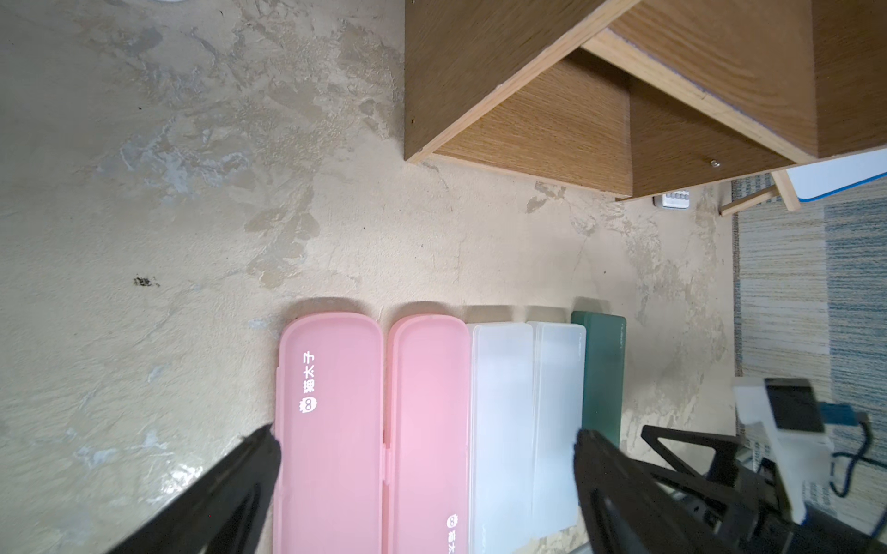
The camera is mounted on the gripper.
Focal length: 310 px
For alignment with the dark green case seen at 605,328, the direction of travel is right.
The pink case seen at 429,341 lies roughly 16.8 cm from the fingertips.
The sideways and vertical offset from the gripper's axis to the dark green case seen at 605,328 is 20.5 cm to the right and 13.4 cm down.
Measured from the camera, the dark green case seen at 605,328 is 36.6 cm away.
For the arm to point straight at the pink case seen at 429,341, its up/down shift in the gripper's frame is 8.1 cm down.
